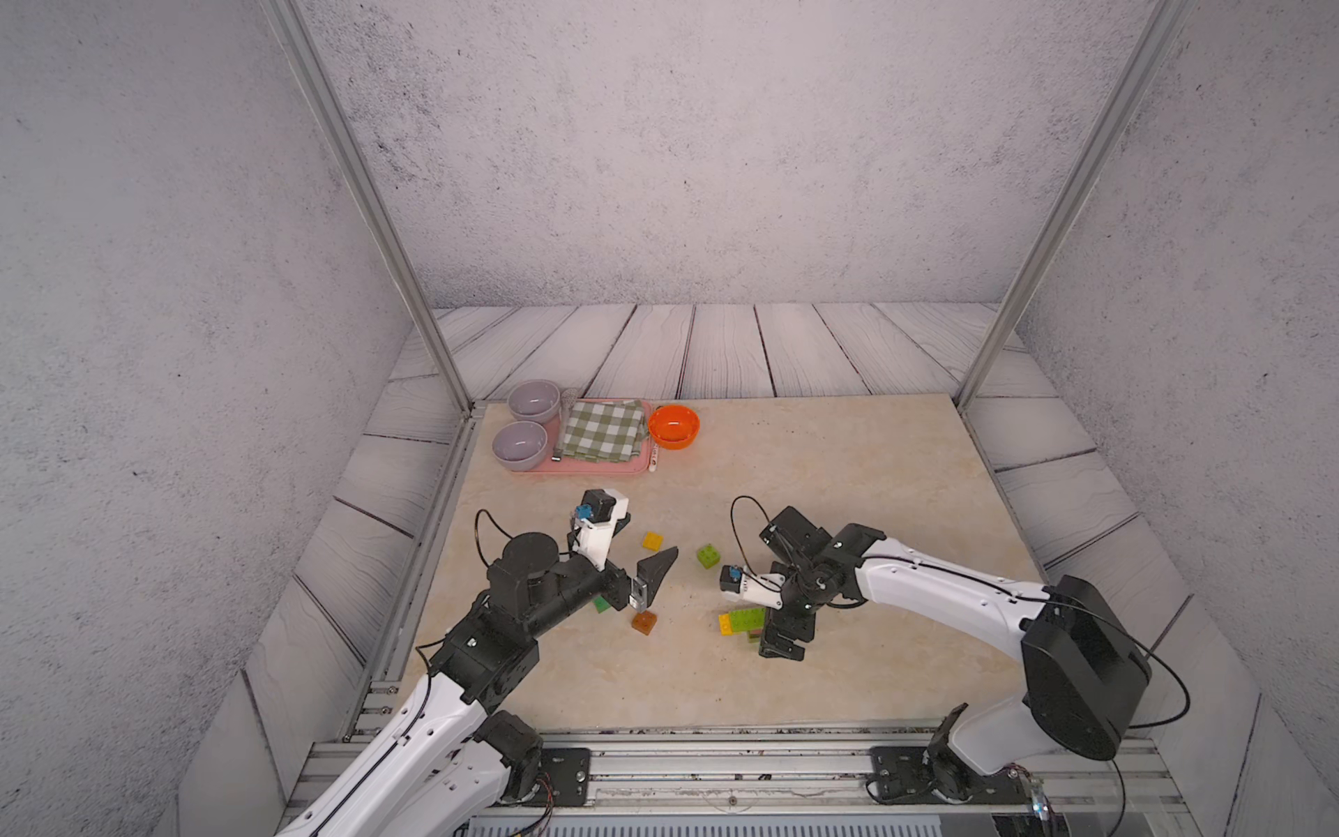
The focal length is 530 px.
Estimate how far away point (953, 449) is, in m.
1.15
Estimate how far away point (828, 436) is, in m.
1.17
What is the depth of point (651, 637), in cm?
89.1
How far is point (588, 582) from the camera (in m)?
0.62
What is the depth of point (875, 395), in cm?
127.0
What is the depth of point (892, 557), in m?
0.58
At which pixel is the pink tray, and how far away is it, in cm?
(556, 462), 111.4 cm
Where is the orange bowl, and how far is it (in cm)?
(676, 427), 114.4 cm
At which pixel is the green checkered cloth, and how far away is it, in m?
(612, 430), 1.166 m
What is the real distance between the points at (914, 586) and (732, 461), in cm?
60.9
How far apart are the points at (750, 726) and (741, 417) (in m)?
0.64
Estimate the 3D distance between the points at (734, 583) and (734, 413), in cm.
54.8
